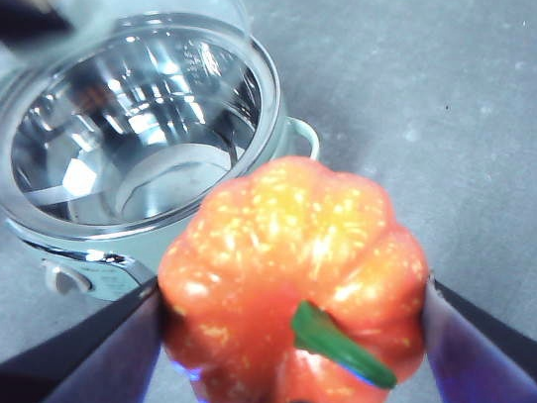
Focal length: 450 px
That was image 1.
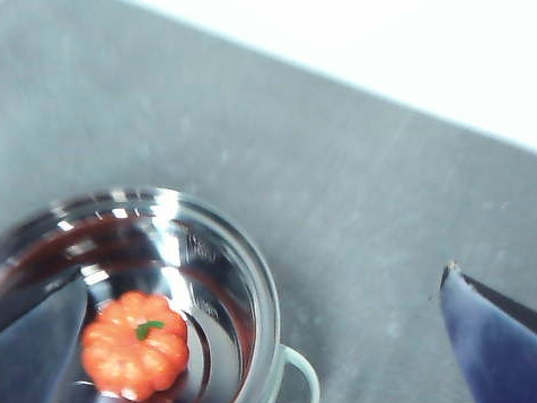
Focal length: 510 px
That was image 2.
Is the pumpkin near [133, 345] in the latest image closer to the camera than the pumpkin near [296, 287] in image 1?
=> no
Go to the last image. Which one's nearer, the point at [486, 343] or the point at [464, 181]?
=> the point at [486, 343]
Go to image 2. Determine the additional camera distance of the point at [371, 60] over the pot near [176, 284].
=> 10 inches
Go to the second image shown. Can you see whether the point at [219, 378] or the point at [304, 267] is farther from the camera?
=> the point at [304, 267]
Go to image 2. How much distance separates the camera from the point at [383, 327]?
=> 20 inches
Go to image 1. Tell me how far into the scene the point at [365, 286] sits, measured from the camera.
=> 4 inches
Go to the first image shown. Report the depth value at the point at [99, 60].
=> 17 inches
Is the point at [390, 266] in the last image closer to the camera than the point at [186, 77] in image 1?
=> no
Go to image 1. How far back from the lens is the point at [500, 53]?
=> 21 inches
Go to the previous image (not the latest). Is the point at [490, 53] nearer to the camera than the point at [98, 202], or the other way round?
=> the point at [98, 202]
